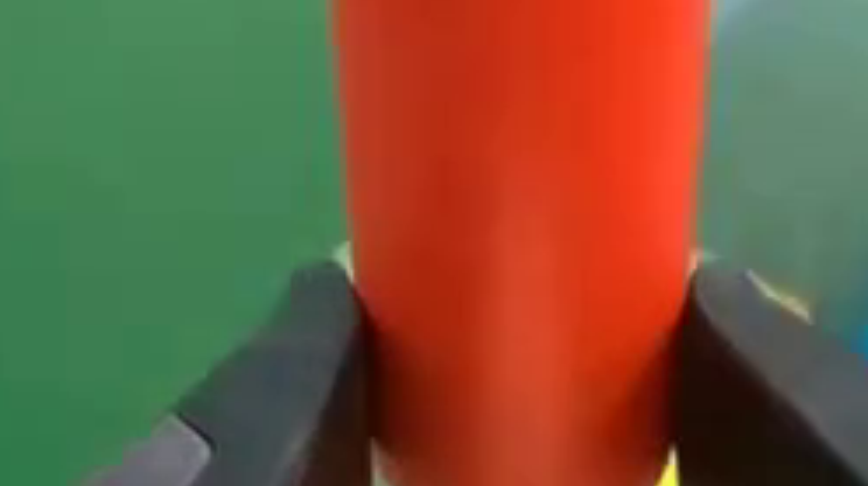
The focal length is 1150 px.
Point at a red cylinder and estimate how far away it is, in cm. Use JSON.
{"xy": [516, 152], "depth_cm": 8.7}
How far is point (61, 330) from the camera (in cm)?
22.7
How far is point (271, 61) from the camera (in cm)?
22.1
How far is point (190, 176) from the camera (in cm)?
22.3
